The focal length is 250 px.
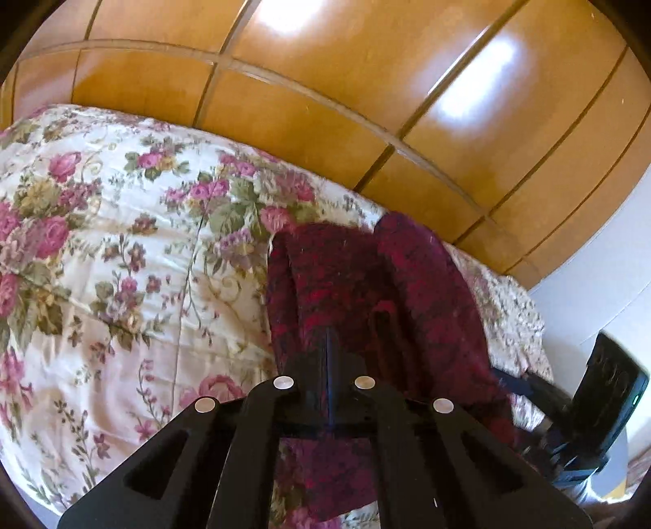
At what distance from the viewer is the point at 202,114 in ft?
1.25

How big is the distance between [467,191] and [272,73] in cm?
54.2

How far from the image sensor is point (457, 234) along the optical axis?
2.270 ft

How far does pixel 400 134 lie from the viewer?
452 millimetres

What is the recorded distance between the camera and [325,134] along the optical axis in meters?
0.45

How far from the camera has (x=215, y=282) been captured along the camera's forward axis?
233 mm

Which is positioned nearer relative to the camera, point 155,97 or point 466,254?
point 155,97

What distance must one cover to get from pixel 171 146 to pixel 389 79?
396 millimetres

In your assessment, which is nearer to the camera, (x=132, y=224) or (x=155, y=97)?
(x=132, y=224)

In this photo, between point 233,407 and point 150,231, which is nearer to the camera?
point 233,407

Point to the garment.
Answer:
[366,285]

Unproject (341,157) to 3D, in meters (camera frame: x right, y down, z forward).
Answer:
(0.036, -0.242, 0.493)

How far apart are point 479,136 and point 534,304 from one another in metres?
0.80

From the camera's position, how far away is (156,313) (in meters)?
0.18

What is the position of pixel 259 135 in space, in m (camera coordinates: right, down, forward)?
(-0.132, -0.273, 0.439)

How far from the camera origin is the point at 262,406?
0.07 meters

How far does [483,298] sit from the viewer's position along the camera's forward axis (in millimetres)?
589

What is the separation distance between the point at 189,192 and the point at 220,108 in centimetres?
24.2
